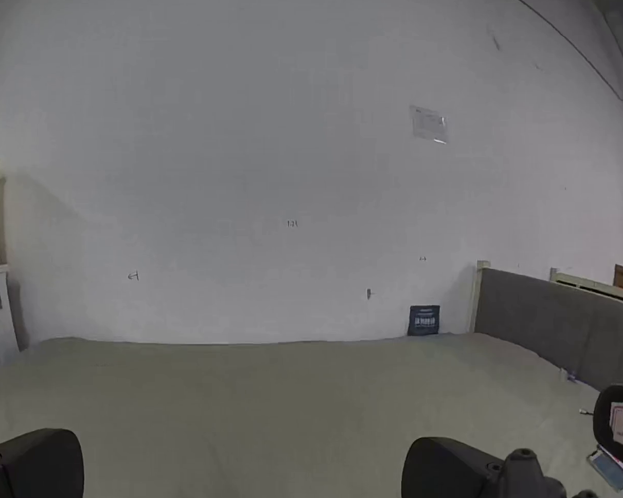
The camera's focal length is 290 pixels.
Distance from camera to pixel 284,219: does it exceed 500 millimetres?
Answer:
Yes
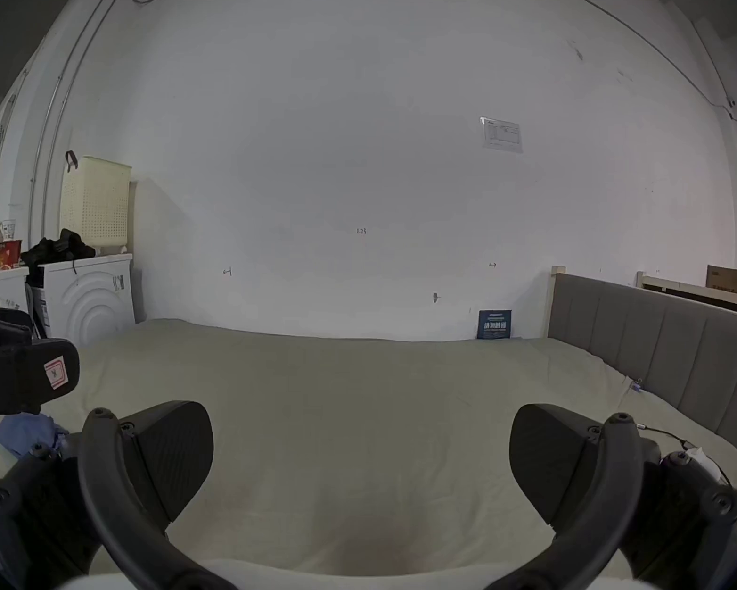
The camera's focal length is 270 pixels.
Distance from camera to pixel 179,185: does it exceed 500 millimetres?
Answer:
Yes
